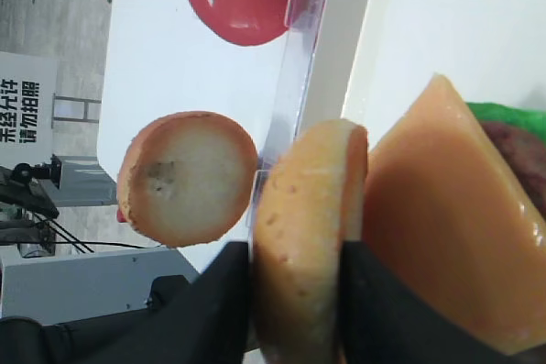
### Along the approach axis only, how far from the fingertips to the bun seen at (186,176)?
16.8 centimetres.

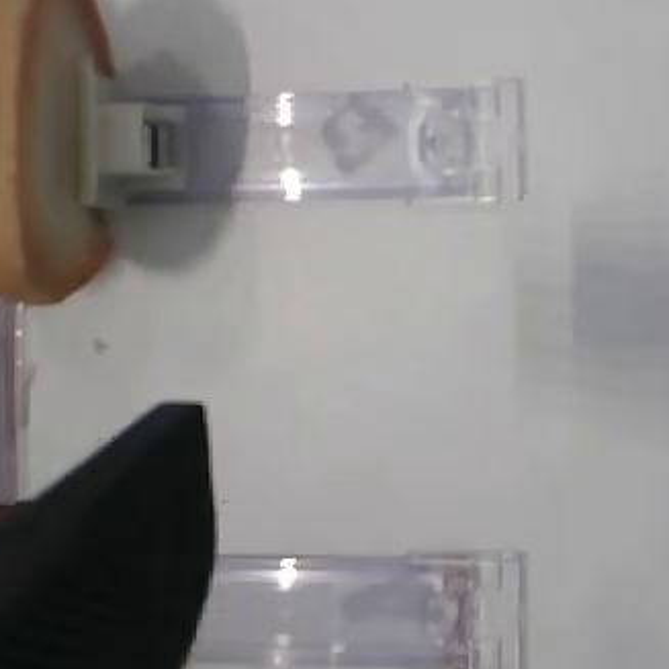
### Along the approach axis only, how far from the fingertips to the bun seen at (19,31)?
13.4 centimetres.

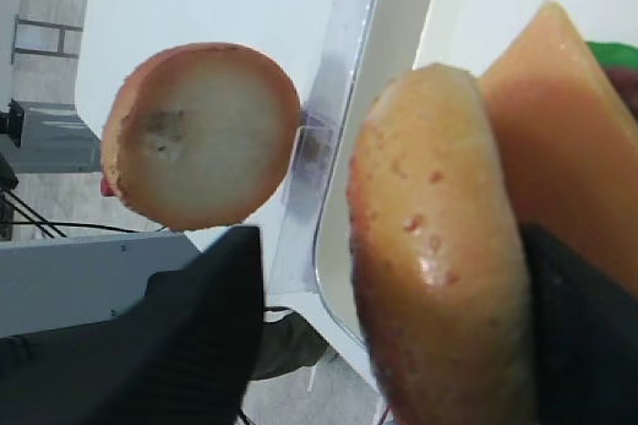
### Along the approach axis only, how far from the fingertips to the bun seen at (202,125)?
16.1 centimetres.

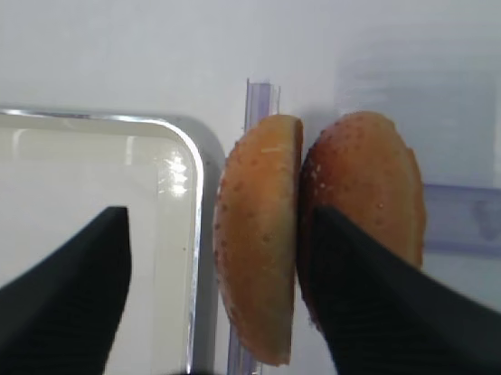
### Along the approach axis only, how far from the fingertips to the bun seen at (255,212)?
1.3 centimetres.

